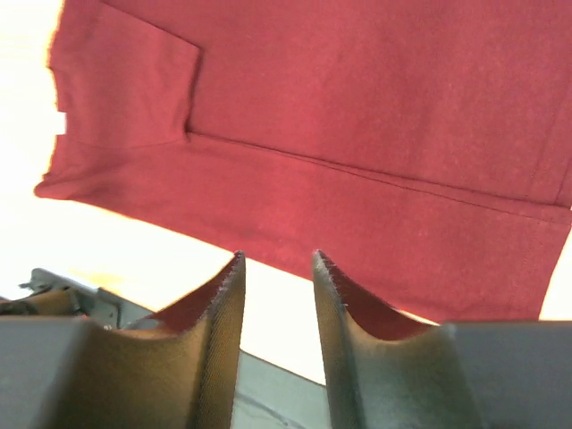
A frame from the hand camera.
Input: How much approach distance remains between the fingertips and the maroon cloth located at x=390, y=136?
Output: Approx. 17.3 centimeters
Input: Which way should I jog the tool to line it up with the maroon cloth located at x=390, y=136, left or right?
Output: Right
